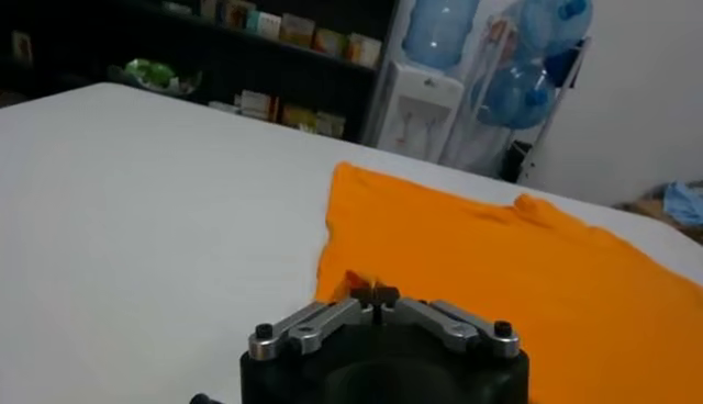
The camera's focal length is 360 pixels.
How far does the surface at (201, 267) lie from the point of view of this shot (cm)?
31.5 cm.
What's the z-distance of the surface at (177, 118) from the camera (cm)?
60.3 cm.
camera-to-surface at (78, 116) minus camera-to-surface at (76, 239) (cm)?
21.0 cm.
